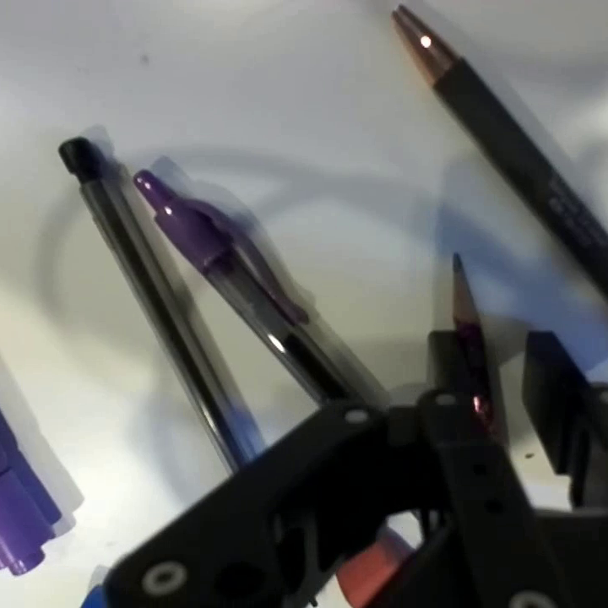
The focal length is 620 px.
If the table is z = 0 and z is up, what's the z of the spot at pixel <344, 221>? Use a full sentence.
The spot at pixel <344, 221> is 0.0 cm above the table.

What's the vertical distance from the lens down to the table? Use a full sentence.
The camera is 16.6 cm above the table.

